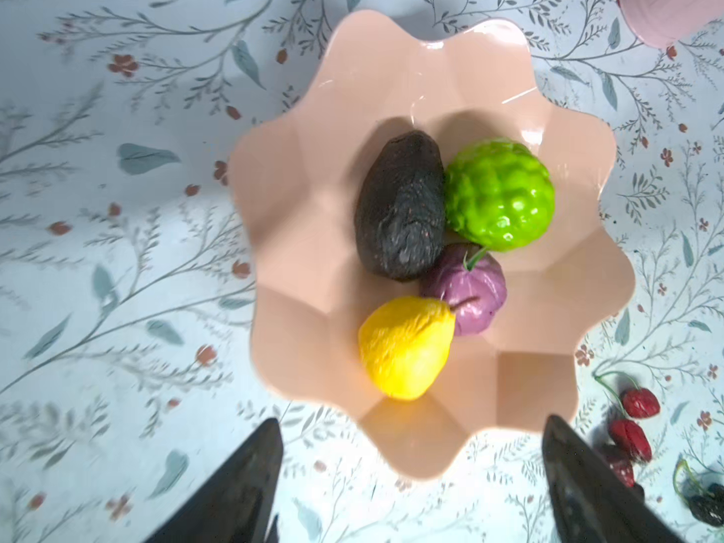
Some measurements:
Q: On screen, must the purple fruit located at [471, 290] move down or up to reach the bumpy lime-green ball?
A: up
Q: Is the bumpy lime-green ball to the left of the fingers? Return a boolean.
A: False
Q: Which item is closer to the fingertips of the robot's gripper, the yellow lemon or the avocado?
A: yellow lemon
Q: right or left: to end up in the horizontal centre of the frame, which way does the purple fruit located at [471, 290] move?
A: left
